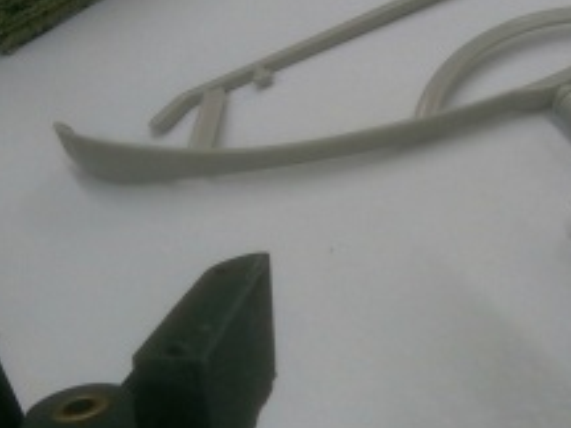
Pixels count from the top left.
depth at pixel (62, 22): 38.8cm
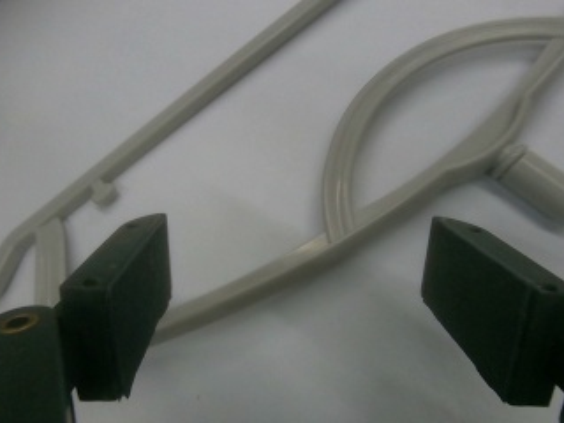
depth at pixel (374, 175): 14.0cm
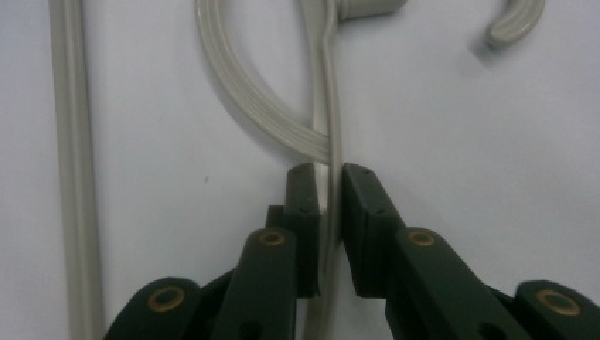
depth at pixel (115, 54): 12.5cm
